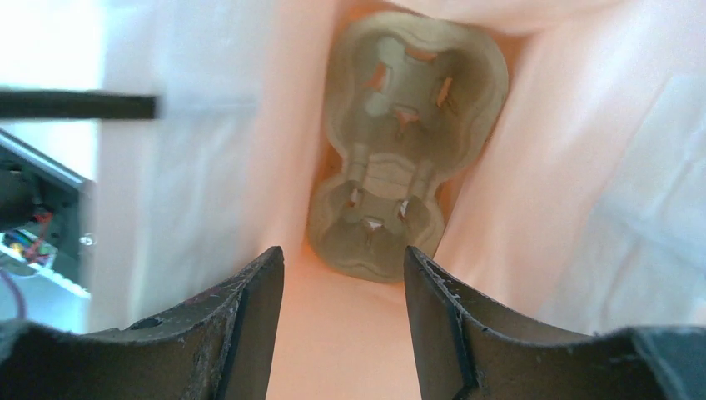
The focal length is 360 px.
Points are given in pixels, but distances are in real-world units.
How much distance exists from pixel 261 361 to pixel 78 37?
364 mm

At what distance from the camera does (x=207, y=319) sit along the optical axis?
74mm

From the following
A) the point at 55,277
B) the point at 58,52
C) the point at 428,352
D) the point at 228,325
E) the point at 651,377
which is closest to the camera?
the point at 651,377

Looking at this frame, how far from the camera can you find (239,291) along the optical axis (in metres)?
0.094

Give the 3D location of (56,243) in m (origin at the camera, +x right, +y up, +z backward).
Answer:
(-0.318, -0.044, -0.380)

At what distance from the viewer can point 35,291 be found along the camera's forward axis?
40.5 centimetres

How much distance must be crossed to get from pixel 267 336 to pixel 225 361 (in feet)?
0.133

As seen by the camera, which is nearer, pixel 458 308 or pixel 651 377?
pixel 651 377

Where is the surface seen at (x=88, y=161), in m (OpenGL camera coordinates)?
(-0.265, 0.041, -0.356)

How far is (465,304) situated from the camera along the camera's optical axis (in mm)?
87

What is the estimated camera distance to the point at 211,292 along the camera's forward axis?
3.67 inches

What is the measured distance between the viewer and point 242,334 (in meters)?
0.088

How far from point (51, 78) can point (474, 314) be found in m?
0.426

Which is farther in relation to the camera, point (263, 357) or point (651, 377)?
point (263, 357)

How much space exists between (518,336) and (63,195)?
441 mm

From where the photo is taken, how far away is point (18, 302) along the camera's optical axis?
41.2cm

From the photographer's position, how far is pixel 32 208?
0.358m
